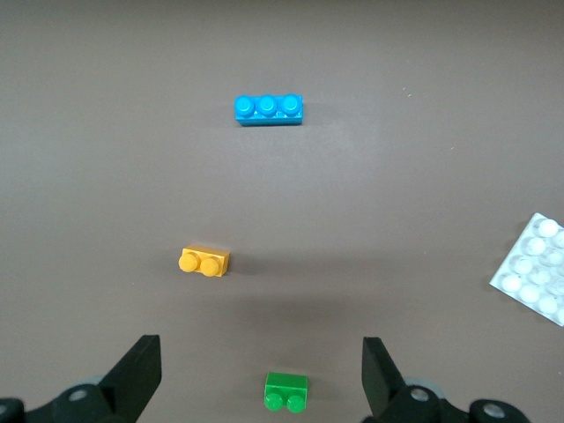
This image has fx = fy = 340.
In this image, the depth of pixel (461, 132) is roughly 0.505 m.
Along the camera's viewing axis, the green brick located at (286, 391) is 0.499 m out.
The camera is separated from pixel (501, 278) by 0.514 m.
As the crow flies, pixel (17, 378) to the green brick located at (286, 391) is 0.445 m.
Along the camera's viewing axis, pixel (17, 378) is 0.556 m out.
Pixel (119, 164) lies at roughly 0.524 m from the camera.
